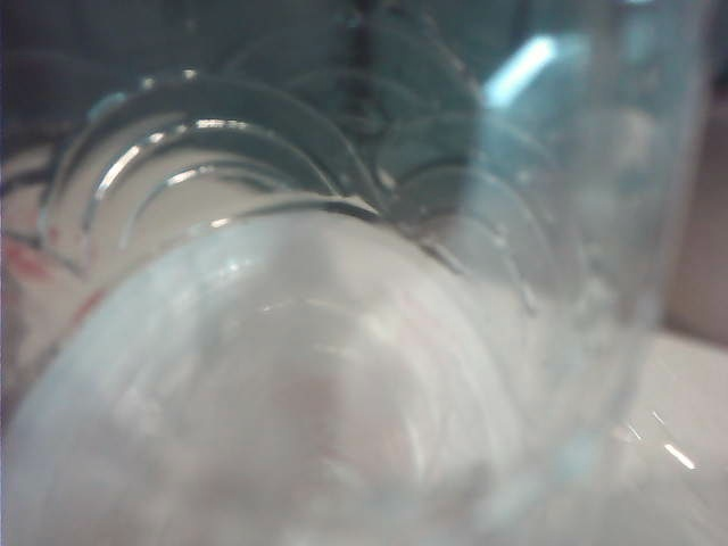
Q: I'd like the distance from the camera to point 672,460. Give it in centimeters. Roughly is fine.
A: about 25cm
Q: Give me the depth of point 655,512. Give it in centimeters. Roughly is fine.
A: about 23cm
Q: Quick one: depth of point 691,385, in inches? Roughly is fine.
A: about 12in
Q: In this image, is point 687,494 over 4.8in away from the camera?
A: yep
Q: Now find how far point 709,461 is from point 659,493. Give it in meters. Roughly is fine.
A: about 0.04m
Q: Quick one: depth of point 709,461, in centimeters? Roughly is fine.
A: about 25cm
